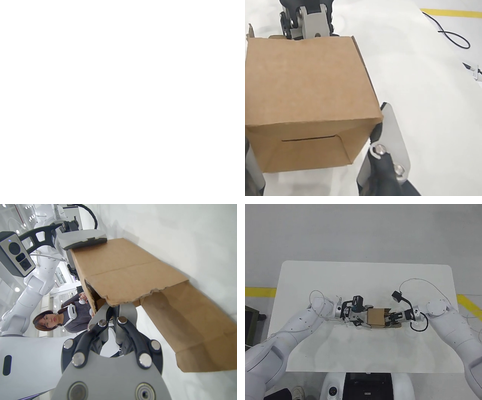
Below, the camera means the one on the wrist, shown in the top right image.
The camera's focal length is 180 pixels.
### How far into the scene is the point at 338,66, counting from the camera?
a: 7.8 cm
b: 12.7 cm
b

### What's the depth of the point at 481,148 in this frame?
a: 5.2 cm
b: 23.2 cm
c: 2.5 cm
d: 11.0 cm
b

### what is distance of the point at 289,168 to the camera
a: 13.7 cm
b: 26.1 cm
c: 49.9 cm
a

### What's the z-distance of the point at 392,145 from the camera?
a: 15.3 cm
b: 10.3 cm
b

### I'd like the distance from the camera to the point at 306,74.
a: 11.5 cm
b: 6.4 cm
a

### Taking 200 cm as the threshold, is the point at 454,50 beyond it from the camera?
a: No
b: Yes
a

### At what distance from the camera does the point at 297,189 appear?
a: 14.2 cm
b: 29.9 cm
c: 3.2 cm
d: 6.8 cm
a

### Report the point-to-point distance between the point at 338,66 and the point at 454,50.
a: 235.0 cm
b: 153.8 cm
b

